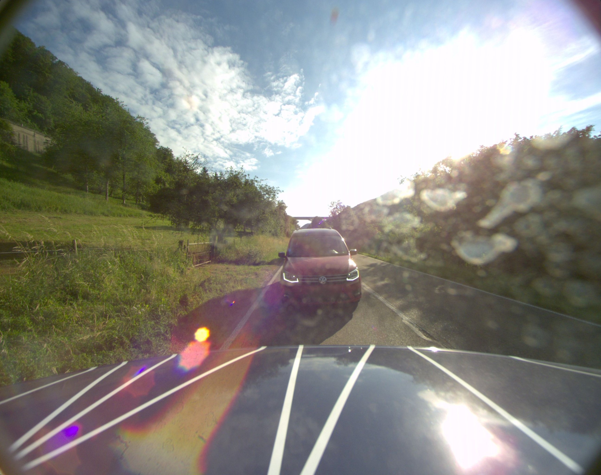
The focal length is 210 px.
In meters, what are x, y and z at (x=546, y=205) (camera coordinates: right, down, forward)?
(9.42, -1.31, 8.13)

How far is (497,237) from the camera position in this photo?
33.6 feet

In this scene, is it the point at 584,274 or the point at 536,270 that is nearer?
the point at 584,274

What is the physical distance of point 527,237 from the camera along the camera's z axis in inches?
358

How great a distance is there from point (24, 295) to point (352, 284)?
220 inches

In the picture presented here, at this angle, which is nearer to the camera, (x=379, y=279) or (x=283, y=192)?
(x=379, y=279)

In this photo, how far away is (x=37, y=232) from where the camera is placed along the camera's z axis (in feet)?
45.5

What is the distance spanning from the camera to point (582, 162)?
863 centimetres

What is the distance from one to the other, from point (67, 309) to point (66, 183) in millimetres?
67735

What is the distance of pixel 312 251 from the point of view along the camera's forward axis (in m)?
6.87

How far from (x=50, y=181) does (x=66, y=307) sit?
195ft

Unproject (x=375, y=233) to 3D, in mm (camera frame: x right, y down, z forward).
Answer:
(8066, -650, 23130)

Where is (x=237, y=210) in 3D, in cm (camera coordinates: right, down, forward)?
(-493, -221, 1616)

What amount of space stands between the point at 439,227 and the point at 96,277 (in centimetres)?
1663

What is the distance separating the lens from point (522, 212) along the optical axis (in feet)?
29.2

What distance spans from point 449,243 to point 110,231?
2603 centimetres

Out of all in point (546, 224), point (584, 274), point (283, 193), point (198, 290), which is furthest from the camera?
point (283, 193)

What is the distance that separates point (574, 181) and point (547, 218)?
5.92ft

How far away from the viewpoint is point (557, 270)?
8.23 meters

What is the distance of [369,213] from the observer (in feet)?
96.0

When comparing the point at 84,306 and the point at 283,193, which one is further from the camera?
the point at 283,193

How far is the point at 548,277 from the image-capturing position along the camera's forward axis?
8431mm

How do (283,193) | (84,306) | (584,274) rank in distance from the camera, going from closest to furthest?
(84,306)
(584,274)
(283,193)
